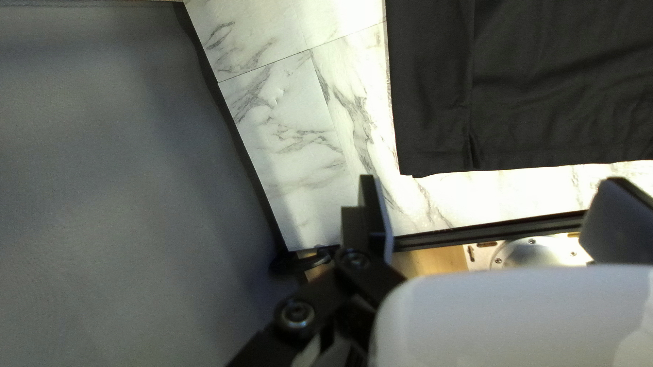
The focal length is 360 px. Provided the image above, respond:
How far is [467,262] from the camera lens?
1.898 feet

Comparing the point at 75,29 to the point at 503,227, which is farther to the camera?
the point at 503,227

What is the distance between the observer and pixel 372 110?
51.9 cm

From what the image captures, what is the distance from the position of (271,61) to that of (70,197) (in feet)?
1.00

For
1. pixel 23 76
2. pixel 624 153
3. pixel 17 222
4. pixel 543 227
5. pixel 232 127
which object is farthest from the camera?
pixel 232 127

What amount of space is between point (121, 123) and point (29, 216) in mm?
148

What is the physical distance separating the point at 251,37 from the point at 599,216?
0.49 m

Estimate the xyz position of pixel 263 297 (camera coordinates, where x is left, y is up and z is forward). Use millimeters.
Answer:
(111, -176, 631)

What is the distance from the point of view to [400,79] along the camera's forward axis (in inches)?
19.07

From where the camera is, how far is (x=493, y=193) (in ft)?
1.71

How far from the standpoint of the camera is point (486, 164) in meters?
0.50

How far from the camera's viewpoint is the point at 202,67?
0.56m

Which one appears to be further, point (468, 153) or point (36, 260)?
point (468, 153)

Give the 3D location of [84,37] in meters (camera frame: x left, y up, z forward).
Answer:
(0.274, 0.175, 0.417)

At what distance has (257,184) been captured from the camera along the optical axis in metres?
0.63

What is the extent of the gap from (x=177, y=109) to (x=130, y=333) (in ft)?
0.97

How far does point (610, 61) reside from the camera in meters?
0.42

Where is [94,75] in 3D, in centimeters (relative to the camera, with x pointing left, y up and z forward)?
(26.4, 13.3, 42.0)

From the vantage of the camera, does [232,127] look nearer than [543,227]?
No

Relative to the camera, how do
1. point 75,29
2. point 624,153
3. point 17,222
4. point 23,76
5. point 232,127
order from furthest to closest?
point 232,127, point 624,153, point 75,29, point 23,76, point 17,222

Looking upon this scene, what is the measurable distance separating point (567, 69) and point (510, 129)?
88 millimetres

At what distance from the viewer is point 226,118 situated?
0.59 m

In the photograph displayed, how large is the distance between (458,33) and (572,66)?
0.441ft
